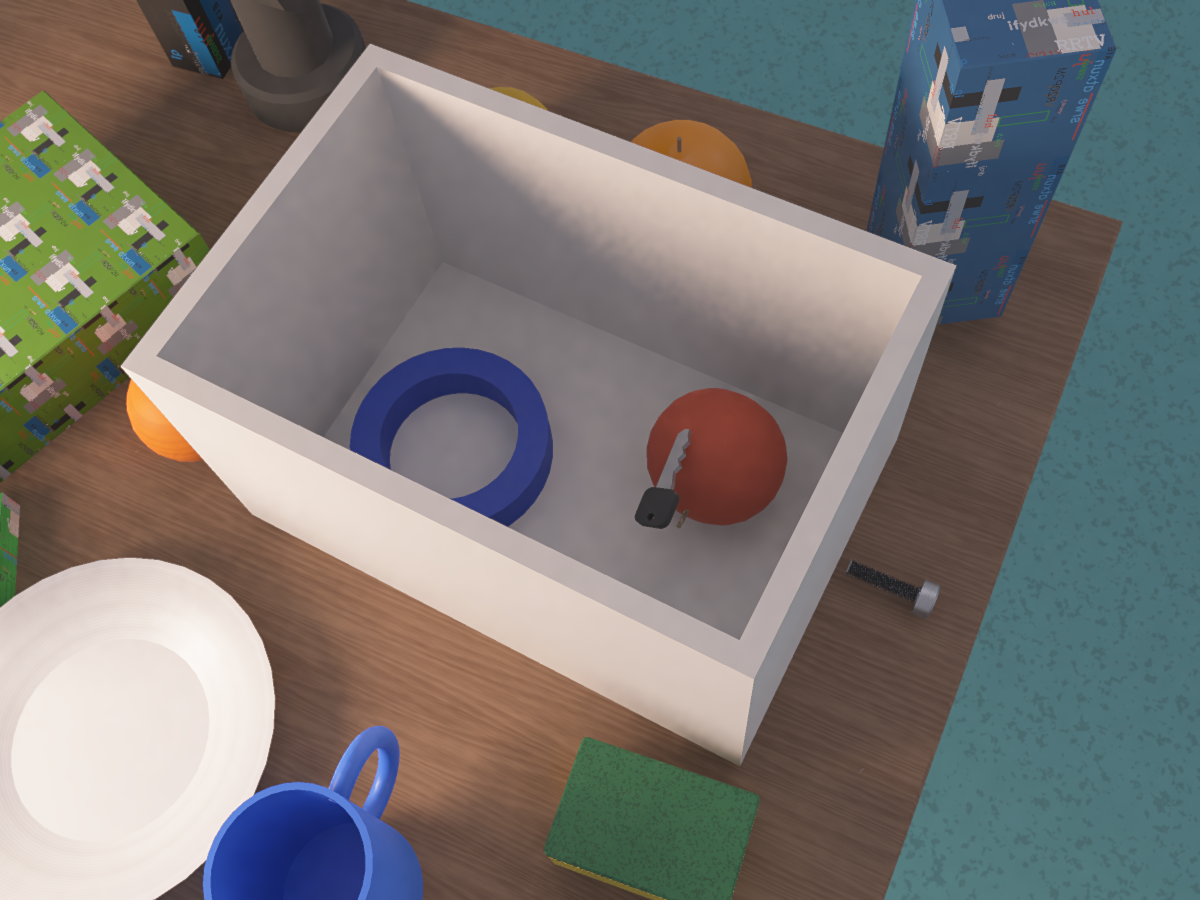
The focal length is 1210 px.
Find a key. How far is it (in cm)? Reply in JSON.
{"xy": [664, 493], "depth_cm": 58.0}
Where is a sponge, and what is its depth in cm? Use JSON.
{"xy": [650, 826], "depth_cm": 55.1}
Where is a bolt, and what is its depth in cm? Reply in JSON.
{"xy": [912, 593], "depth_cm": 61.4}
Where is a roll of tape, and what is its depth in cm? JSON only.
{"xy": [462, 378], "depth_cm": 67.7}
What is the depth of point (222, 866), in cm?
50.8
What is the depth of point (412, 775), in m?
0.606
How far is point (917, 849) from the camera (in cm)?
143.0
